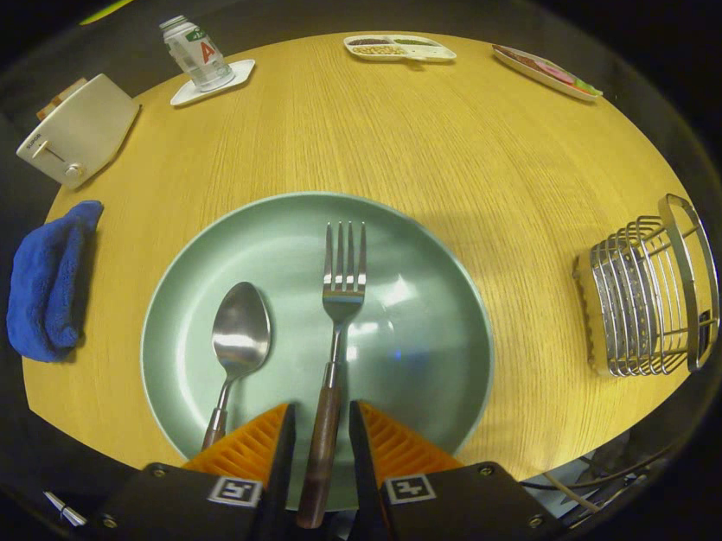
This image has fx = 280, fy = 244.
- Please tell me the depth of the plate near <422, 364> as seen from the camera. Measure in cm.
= 14.3
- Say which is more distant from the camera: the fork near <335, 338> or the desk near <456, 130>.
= desk
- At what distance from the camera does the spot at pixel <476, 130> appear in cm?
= 20.8
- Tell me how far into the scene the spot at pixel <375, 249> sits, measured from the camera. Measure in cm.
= 16.2
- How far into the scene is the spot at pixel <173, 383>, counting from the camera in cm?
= 13.7
